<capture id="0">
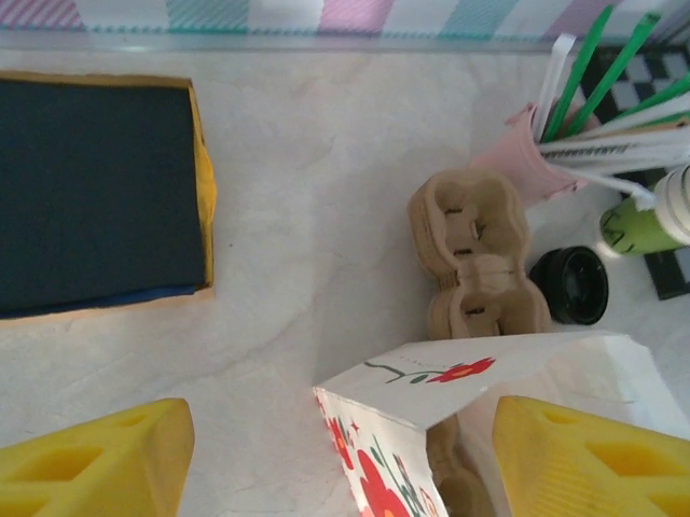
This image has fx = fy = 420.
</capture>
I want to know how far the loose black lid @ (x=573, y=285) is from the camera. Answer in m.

Approx. 0.487 meters

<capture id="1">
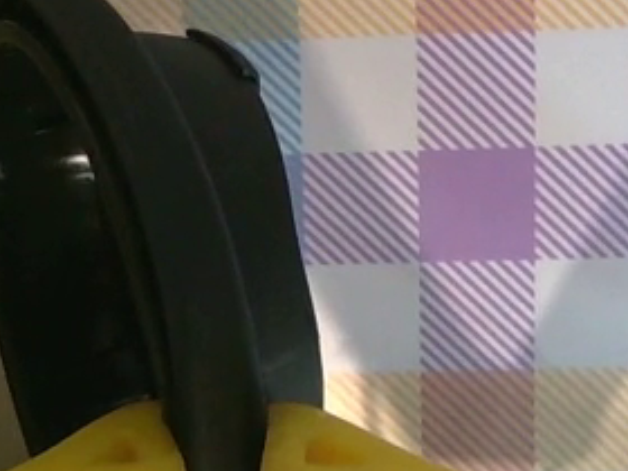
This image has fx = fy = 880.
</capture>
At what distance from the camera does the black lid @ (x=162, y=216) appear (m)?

Approx. 0.076 meters

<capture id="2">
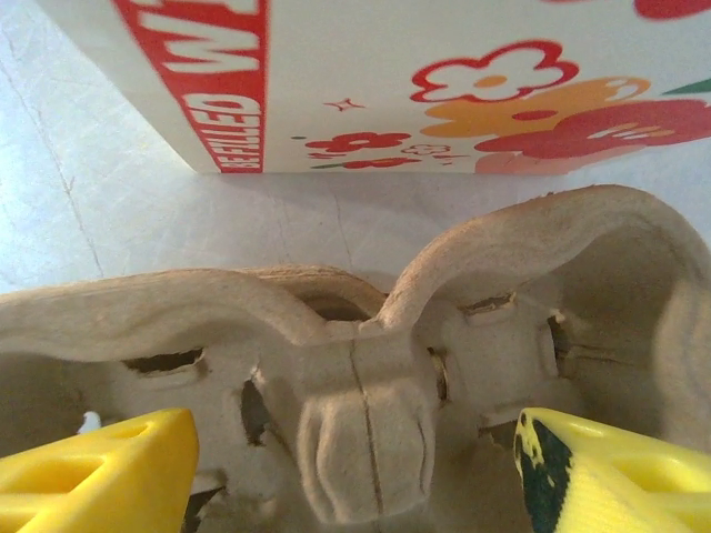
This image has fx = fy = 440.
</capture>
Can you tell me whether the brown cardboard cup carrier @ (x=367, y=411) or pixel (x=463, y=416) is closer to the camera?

The brown cardboard cup carrier @ (x=367, y=411)

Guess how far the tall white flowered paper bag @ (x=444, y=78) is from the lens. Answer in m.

Approx. 0.089 meters

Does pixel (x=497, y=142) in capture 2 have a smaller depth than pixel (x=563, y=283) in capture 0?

Yes

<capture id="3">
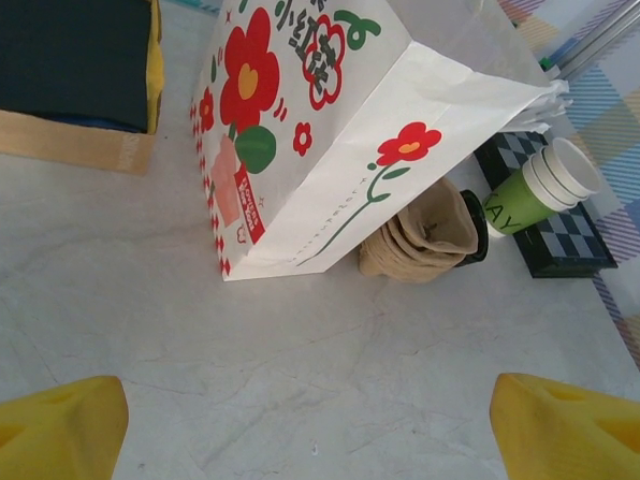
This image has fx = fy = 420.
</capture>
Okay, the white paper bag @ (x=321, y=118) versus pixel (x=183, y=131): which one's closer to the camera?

The white paper bag @ (x=321, y=118)

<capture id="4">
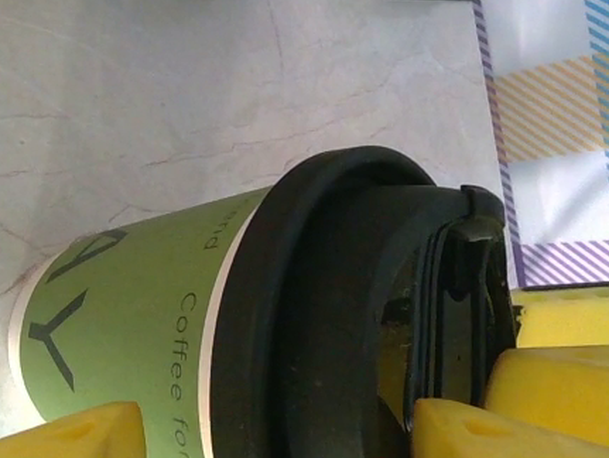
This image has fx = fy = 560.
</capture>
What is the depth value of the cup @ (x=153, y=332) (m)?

Approx. 0.108 meters

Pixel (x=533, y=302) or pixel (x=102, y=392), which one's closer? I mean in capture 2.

Pixel (x=102, y=392)

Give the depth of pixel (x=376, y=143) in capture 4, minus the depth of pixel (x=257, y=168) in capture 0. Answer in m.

-0.117 meters

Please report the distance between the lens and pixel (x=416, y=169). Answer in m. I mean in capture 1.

Approx. 0.685 meters

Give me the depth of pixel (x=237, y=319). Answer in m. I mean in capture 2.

Approx. 0.102 meters

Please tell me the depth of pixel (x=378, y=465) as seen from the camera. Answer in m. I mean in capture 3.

Approx. 0.371 meters

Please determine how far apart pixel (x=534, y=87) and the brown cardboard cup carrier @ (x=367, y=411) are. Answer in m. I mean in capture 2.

Approx. 0.084 meters

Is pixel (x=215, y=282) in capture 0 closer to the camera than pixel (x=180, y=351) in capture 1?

No

